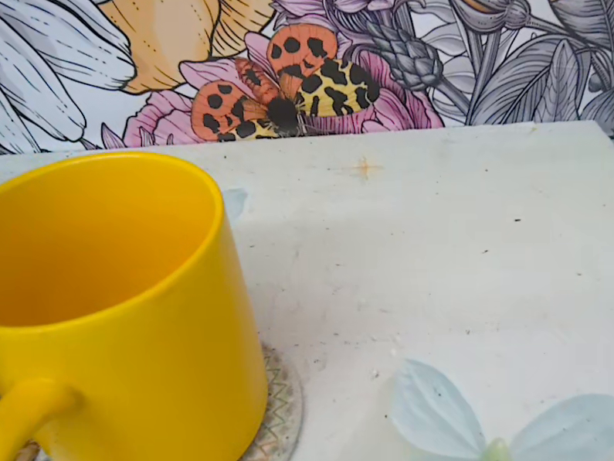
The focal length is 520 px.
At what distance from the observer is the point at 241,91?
0.45m

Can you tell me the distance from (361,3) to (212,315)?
312 millimetres

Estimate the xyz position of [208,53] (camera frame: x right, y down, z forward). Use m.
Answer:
(-0.070, -0.122, 0.436)

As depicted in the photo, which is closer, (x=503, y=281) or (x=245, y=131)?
(x=503, y=281)

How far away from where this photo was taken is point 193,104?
1.504 ft

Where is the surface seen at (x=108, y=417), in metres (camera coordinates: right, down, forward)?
(-0.055, 0.051, 0.159)

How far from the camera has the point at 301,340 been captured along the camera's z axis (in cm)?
26.7

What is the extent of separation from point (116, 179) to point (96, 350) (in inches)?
2.93

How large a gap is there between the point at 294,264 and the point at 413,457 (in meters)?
0.14

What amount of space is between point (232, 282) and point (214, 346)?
0.02 meters

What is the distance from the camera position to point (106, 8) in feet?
1.38

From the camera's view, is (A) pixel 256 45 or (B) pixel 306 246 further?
(A) pixel 256 45

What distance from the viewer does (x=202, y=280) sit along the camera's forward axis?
0.518 ft

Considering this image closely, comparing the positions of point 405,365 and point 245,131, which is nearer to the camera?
point 405,365

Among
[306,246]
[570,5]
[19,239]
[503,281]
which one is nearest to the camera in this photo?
[19,239]

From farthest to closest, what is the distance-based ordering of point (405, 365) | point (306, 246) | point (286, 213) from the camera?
point (286, 213)
point (306, 246)
point (405, 365)

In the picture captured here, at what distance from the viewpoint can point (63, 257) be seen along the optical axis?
0.21 meters

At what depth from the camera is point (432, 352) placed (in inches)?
9.84

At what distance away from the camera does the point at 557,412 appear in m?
0.21

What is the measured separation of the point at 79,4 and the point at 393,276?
291 millimetres

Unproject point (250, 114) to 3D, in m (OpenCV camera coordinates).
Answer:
(-0.042, -0.087, 0.462)

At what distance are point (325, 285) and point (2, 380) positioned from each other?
0.17 meters

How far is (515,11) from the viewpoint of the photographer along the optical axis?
0.41m
